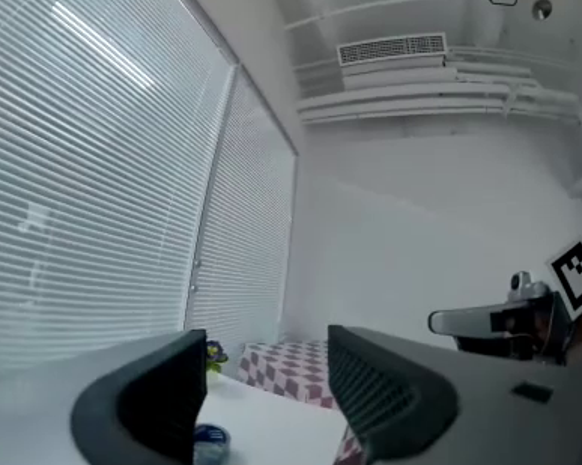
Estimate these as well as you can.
Operator: distance from camera to the point at (245,170)?
A: 76.4 cm B: 113.0 cm C: 51.7 cm
Robot: B: 113.0 cm
Operator: distance from camera to the point at (372,423)?
A: 3.9 cm B: 2.3 cm C: 6.4 cm
Robot: C: 6.4 cm
Operator: distance from camera to the point at (271,268)?
A: 31.6 cm B: 145.4 cm C: 67.7 cm
Robot: B: 145.4 cm
Operator: distance from camera to the point at (421,334)?
A: 146.4 cm B: 269.2 cm
Robot: A: 146.4 cm
Operator: distance from camera to the point at (95,72)?
A: 39.4 cm B: 20.4 cm
Robot: A: 39.4 cm
